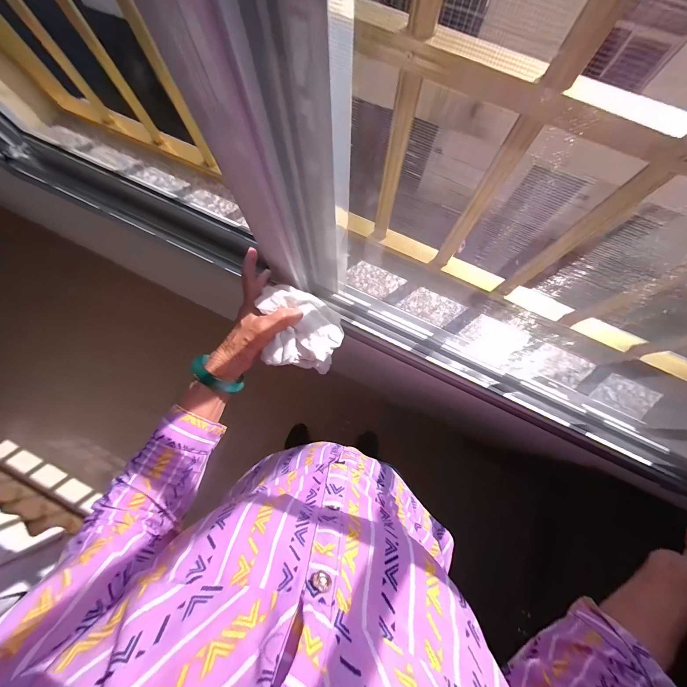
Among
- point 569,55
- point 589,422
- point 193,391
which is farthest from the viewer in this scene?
point 589,422

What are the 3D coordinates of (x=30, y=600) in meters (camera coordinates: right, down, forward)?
(-0.200, 0.164, 0.190)

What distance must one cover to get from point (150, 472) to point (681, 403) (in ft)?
2.515

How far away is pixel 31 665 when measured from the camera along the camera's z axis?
0.160 meters

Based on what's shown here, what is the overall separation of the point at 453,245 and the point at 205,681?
56.1 cm

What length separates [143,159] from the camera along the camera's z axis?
0.649m

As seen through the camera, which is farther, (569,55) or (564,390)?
(564,390)

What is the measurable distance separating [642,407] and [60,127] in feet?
4.087

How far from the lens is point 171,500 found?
1.037 feet

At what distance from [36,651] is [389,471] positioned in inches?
14.09

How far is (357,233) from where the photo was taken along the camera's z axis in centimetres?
56.3

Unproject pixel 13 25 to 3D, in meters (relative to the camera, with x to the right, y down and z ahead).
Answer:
(-0.558, -0.537, 0.504)

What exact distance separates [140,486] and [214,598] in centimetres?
17.1

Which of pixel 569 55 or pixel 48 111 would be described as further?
pixel 48 111

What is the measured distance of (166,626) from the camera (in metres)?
0.168

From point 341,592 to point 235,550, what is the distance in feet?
0.258

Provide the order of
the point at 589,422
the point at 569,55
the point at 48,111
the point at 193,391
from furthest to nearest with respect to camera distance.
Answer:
1. the point at 48,111
2. the point at 589,422
3. the point at 193,391
4. the point at 569,55

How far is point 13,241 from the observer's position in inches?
40.73

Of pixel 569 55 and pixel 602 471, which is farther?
pixel 602 471

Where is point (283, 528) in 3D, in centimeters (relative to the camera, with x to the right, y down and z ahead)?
(-4.6, 14.4, 23.3)

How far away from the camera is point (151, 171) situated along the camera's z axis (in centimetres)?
62.3

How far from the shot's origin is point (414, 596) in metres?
0.206

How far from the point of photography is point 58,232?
1.204 metres
